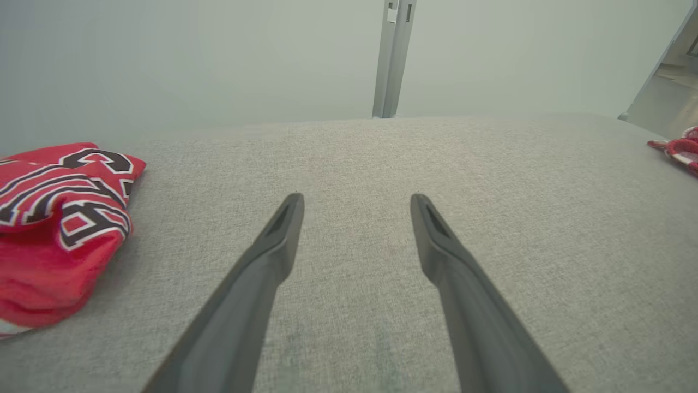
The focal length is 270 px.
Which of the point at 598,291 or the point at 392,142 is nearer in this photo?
the point at 598,291

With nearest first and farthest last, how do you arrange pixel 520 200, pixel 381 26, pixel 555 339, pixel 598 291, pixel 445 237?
pixel 445 237 → pixel 555 339 → pixel 598 291 → pixel 520 200 → pixel 381 26

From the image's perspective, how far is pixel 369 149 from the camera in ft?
1.02

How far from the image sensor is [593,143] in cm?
38.2

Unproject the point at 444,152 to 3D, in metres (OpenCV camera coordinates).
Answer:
(0.114, -0.041, 0.315)

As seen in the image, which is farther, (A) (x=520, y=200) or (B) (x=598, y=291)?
(A) (x=520, y=200)

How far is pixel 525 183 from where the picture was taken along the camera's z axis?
274 mm

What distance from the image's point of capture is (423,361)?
143 mm

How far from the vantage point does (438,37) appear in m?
0.65

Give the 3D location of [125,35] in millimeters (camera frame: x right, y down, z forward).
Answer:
(-425, -288, 483)

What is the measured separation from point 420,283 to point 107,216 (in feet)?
0.65

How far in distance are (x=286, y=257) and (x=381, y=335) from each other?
0.330 ft

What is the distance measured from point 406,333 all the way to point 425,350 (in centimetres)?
1.3

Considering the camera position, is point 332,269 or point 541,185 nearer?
point 332,269

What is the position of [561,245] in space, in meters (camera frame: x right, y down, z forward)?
(0.172, 0.047, 0.210)

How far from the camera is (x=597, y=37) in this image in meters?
0.76

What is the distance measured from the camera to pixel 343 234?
0.671 feet

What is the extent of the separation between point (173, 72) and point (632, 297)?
0.75 meters

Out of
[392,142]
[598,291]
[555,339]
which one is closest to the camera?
[555,339]

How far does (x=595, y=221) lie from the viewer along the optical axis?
0.774 feet

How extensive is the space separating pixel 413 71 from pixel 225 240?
652mm

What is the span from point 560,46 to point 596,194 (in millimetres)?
729

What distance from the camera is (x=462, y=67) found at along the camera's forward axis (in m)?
0.71
